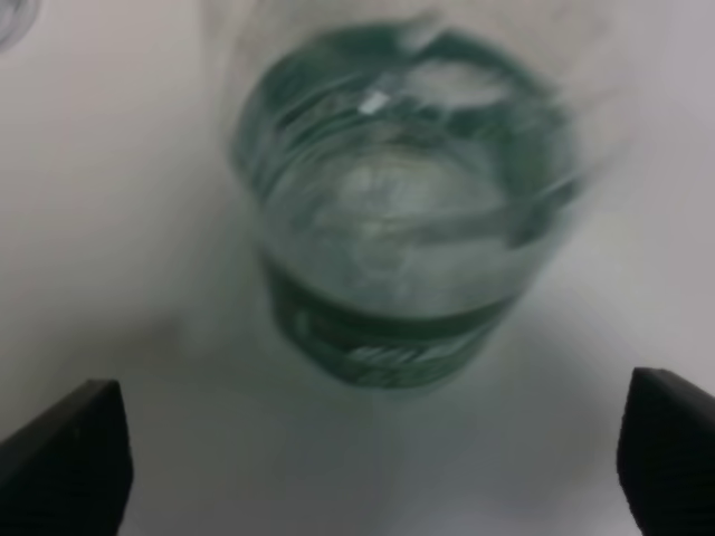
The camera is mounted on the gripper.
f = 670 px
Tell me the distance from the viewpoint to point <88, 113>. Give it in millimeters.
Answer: Approx. 208mm.
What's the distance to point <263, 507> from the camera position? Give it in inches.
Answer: Approx. 6.4in.
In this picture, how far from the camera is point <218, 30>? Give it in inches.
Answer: Approx. 8.8in.
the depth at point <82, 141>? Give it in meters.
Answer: Approx. 0.204m.
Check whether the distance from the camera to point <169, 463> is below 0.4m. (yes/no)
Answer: Yes.
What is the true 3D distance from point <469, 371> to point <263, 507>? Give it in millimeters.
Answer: Approx. 63mm.
